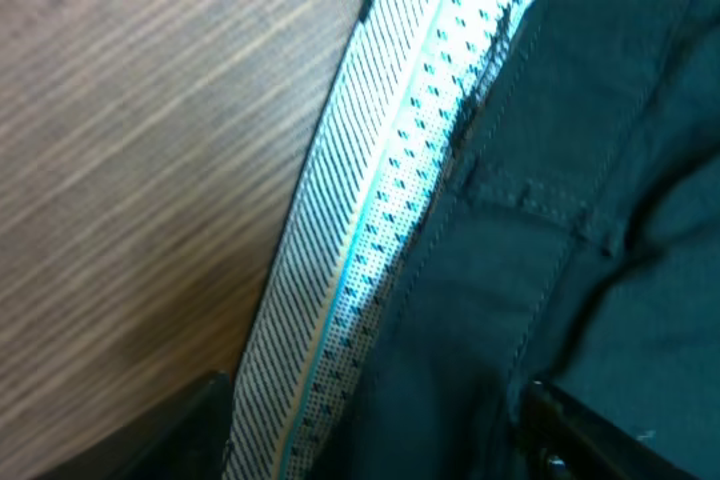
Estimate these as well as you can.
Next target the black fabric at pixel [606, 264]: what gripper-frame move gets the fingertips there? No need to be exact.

right 70 mm / up 7 mm / forward 46 mm

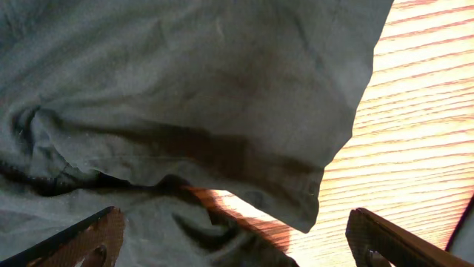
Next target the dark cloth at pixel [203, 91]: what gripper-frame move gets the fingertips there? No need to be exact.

left 23 mm / up 27 mm / forward 94 mm

